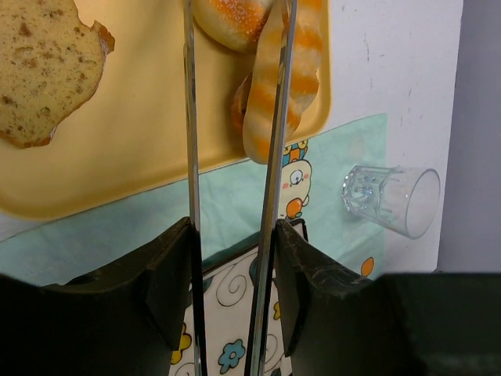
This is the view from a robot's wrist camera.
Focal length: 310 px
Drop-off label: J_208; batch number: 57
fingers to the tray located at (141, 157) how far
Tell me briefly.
The separation between the fingertips and the tray located at (141, 157) measures 11.4 centimeters.
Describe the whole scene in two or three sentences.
A two-fingered gripper reaches over a white surface where a yellow tray holds several bread-like items. Beneath the tray lies a pale blue-green cloth with cartoon prints, and a clear glass lies on its side at the right. A white item patterned with flowers and swirls is partly visible behind the gripper's fingers.
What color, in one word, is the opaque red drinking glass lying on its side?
Clear
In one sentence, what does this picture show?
It shows a gripper above a table with bread-like items on a yellow tray, a printed cloth and a clear glass.
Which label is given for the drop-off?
J_208
